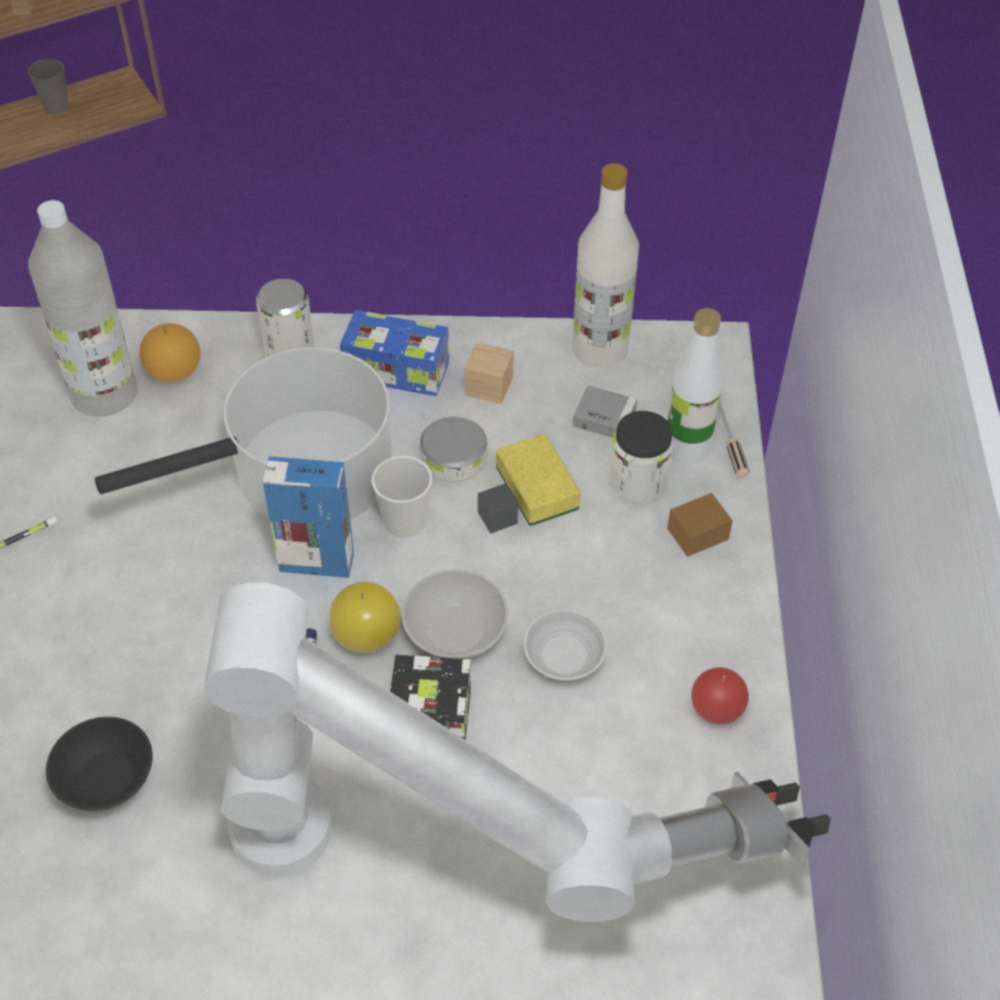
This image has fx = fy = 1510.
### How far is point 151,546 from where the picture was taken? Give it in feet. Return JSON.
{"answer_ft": 6.0}

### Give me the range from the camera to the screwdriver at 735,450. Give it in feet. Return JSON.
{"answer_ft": 6.3}

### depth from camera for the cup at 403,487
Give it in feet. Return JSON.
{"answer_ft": 6.1}

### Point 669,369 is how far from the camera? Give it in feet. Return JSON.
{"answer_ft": 6.6}

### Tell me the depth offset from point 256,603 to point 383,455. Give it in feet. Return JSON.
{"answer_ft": 1.7}

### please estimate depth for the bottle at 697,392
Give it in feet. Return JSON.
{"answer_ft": 6.0}

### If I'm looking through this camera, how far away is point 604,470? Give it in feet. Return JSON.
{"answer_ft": 6.3}

